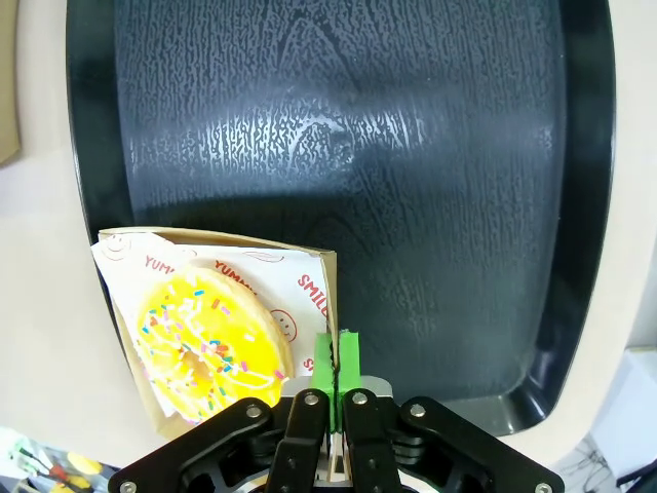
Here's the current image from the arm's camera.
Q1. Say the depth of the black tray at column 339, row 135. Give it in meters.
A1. 0.178 meters.

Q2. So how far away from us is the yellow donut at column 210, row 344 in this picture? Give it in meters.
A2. 0.149 meters.

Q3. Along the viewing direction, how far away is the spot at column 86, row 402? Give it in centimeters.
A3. 26.4 centimeters.

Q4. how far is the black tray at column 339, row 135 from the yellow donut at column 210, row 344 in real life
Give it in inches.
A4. 4.5 inches.

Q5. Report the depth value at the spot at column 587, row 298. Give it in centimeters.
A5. 18.1 centimeters.

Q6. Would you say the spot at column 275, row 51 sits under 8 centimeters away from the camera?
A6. Nope.

